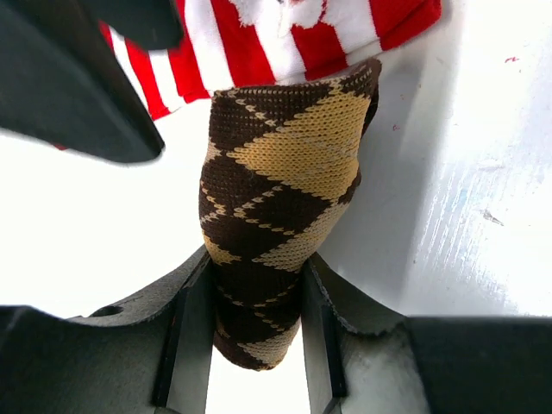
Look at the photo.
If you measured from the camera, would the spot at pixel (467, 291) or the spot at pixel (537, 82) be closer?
spot at pixel (537, 82)
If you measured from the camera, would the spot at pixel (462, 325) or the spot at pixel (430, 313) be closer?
spot at pixel (462, 325)
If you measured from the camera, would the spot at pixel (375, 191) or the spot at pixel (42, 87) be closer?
spot at pixel (42, 87)
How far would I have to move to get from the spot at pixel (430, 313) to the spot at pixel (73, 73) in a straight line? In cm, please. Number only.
15
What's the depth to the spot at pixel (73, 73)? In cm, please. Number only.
6
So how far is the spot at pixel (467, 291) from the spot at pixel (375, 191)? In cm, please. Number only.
5
